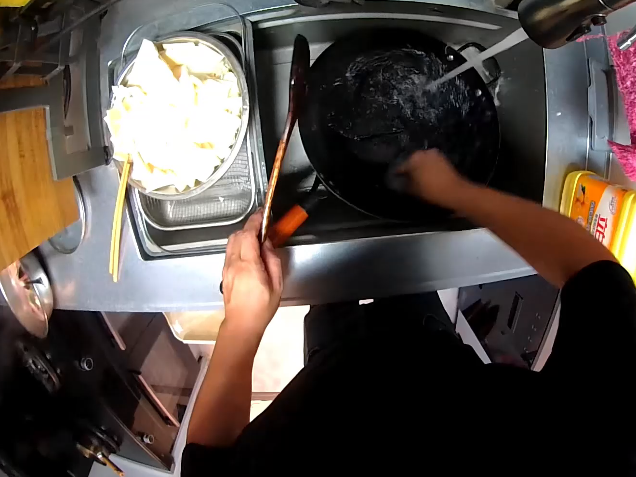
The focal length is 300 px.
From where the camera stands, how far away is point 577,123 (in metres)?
0.337

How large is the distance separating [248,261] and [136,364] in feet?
3.335

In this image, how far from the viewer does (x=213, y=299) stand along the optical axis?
486 mm

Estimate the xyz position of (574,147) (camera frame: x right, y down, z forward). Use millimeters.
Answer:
(436, -163, 351)

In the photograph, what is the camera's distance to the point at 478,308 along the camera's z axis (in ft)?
4.292

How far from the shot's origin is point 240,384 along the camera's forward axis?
0.339 m

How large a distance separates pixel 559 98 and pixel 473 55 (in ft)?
0.767

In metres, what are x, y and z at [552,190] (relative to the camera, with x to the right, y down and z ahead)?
(0.398, -0.086, 0.385)

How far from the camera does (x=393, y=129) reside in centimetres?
53.8

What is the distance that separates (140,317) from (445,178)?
1170mm

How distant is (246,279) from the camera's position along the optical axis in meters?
0.343

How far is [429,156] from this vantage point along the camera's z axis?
1.396 ft

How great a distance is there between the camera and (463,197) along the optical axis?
0.371 metres

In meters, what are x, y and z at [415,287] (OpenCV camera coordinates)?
(0.211, 0.107, 0.617)

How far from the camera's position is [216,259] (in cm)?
46.7
